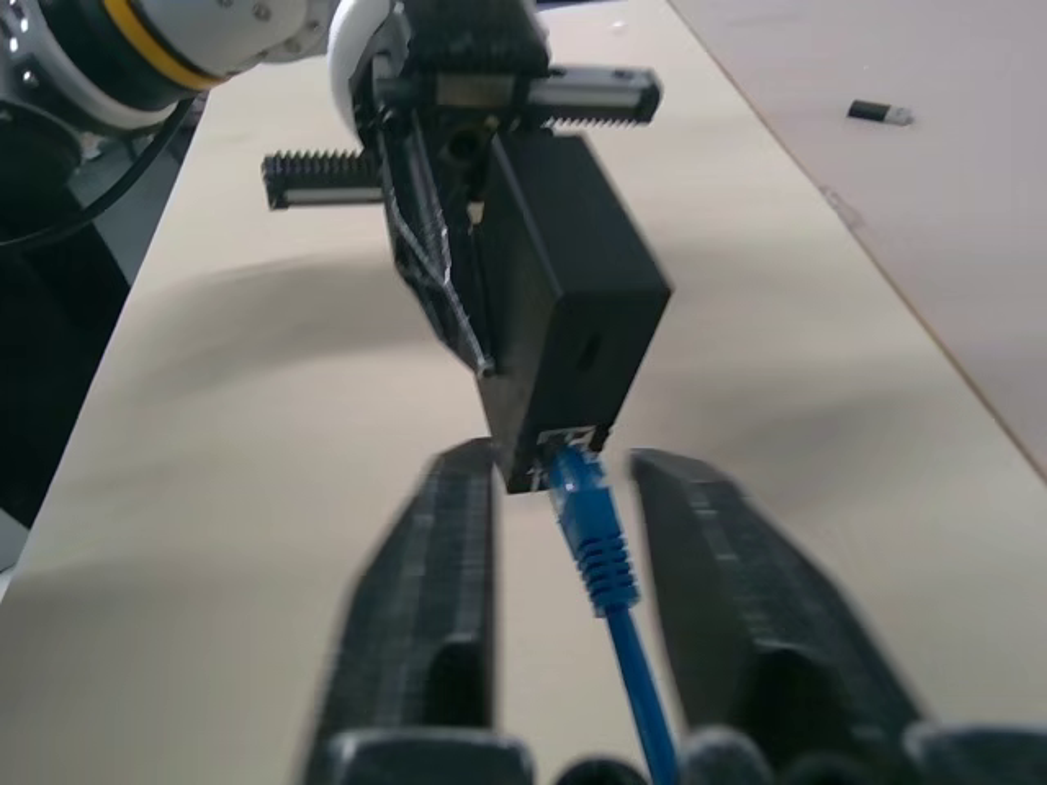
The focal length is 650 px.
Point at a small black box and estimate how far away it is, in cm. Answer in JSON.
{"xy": [576, 287], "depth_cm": 9.5}
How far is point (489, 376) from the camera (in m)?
0.125
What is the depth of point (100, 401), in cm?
31.3
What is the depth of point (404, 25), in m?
0.143
